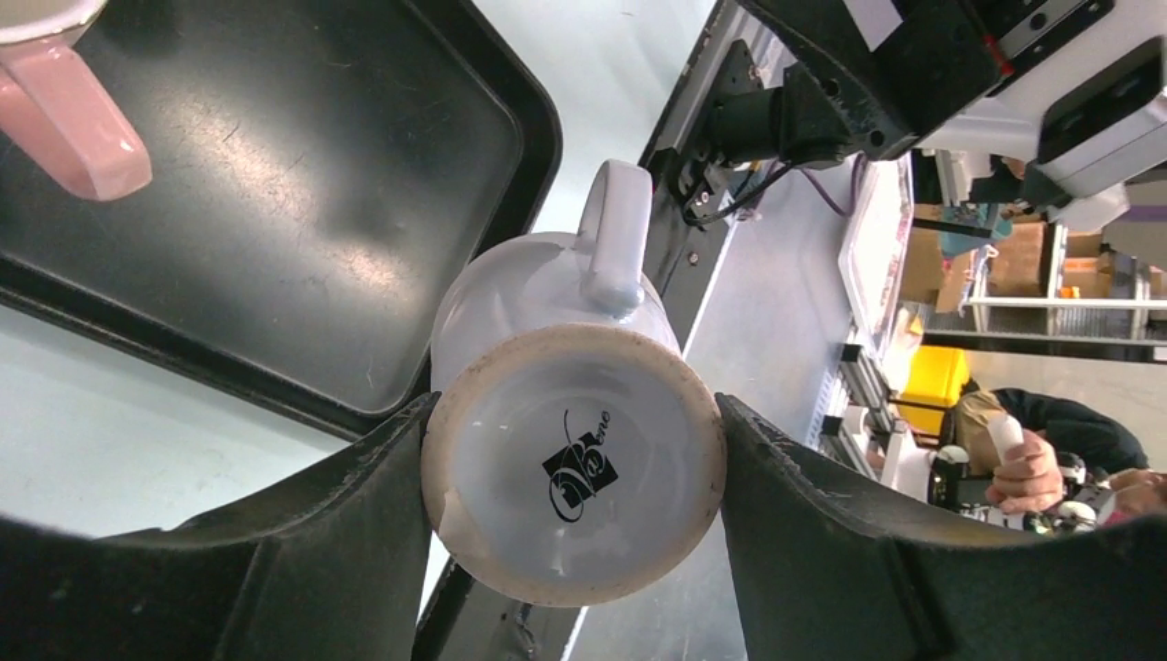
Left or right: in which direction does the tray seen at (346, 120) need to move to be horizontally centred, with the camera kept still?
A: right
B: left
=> A
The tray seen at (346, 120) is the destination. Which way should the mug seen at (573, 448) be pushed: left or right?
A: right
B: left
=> B
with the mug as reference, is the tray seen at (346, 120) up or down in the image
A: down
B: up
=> B
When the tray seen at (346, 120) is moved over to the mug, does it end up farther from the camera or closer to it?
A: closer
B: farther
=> A
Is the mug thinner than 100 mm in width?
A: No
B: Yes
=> B
